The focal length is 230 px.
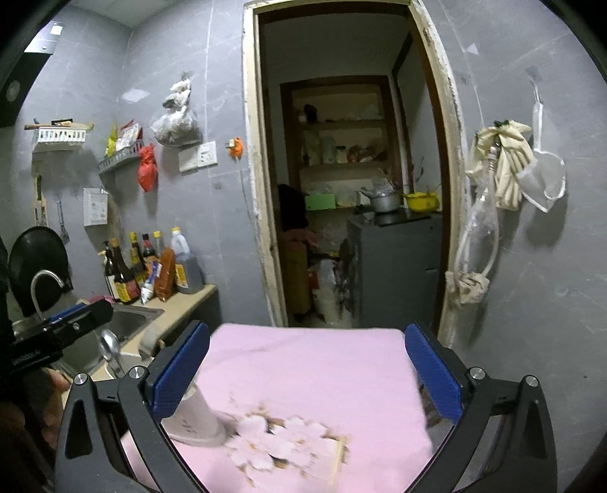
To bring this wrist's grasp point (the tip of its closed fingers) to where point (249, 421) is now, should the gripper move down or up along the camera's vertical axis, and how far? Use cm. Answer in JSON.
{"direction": "down", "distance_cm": 22.5}

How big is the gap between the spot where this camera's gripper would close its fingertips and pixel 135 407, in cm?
10.0

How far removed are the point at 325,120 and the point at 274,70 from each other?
69.7cm

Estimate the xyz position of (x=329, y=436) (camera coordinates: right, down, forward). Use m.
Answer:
(0.036, 0.265, 0.265)

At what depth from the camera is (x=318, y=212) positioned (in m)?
1.985

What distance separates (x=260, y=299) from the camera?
2.854 ft

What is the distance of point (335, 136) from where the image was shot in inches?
73.19

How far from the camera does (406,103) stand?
4.481 ft

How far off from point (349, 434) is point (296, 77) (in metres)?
2.287

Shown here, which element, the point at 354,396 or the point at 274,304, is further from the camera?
the point at 274,304

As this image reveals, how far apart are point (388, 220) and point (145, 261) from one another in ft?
3.881

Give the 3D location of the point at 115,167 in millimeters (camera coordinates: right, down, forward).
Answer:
(-850, -395, 728)

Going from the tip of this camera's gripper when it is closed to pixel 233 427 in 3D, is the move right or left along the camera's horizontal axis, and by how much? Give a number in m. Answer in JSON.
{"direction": "left", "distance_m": 0.114}

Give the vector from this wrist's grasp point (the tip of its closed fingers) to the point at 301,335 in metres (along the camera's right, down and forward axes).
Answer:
(-0.011, 0.149, 0.394)

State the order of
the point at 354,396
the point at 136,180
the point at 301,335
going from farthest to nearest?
the point at 136,180 > the point at 301,335 > the point at 354,396

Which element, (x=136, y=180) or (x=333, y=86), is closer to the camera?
(x=136, y=180)

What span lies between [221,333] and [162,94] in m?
0.979

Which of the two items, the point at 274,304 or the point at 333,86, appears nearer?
the point at 274,304

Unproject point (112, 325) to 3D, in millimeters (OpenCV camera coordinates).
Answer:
(-767, 279, 663)

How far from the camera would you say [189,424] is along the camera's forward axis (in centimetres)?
22.6

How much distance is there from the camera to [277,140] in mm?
1826

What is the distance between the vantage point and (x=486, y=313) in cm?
66.6

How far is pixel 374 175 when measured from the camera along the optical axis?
1911mm

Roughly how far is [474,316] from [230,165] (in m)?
1.112

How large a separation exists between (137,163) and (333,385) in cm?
109.5

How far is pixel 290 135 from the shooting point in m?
1.795

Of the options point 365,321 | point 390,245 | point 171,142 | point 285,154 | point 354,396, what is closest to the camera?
point 354,396
